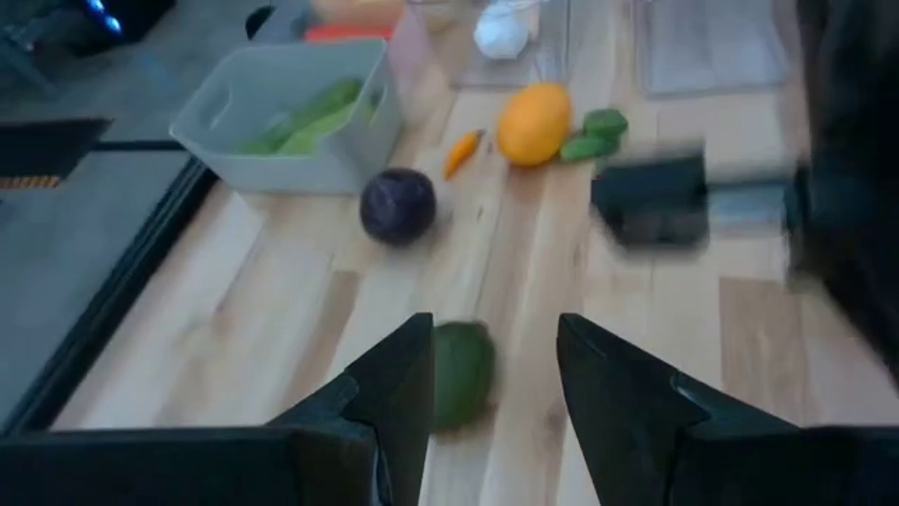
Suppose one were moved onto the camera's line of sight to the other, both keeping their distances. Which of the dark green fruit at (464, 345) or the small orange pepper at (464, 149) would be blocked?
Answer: The small orange pepper.
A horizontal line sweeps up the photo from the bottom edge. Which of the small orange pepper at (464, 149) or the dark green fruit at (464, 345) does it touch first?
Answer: The dark green fruit.
